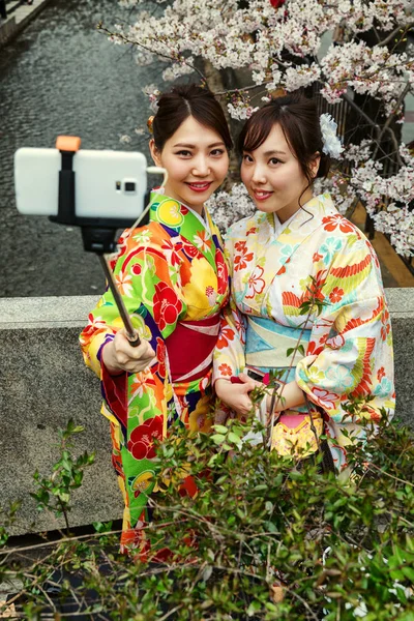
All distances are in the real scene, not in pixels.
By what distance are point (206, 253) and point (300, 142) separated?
0.51 meters

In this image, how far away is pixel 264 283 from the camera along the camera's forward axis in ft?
8.48

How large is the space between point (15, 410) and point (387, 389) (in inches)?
66.2

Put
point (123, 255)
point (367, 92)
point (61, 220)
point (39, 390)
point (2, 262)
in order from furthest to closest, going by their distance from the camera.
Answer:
point (2, 262), point (367, 92), point (39, 390), point (123, 255), point (61, 220)

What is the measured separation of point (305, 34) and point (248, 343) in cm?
254

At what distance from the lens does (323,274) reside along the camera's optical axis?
97.0 inches

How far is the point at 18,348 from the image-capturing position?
3.18m

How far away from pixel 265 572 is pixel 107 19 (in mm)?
18233

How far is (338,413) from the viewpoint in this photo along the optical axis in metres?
2.48

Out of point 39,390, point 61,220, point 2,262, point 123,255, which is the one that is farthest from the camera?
point 2,262

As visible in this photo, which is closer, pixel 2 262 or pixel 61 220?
pixel 61 220

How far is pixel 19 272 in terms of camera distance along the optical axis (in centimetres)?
688

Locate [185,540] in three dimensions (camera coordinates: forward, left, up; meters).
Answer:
(1.67, 0.05, -0.53)

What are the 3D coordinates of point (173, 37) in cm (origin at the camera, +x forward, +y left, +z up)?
(485, 23, 183)

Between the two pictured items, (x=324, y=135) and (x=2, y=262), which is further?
(x=2, y=262)

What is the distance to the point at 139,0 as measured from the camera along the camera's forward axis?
20.4ft

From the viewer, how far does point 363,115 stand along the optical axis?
486 cm

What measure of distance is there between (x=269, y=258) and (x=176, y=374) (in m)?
0.54

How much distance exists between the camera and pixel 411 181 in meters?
4.41

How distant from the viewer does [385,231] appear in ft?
14.2

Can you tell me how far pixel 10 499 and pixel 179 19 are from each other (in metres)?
3.79

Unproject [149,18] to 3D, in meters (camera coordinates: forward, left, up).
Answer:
(5.23, 0.42, 2.11)

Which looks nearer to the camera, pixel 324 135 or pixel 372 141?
pixel 324 135
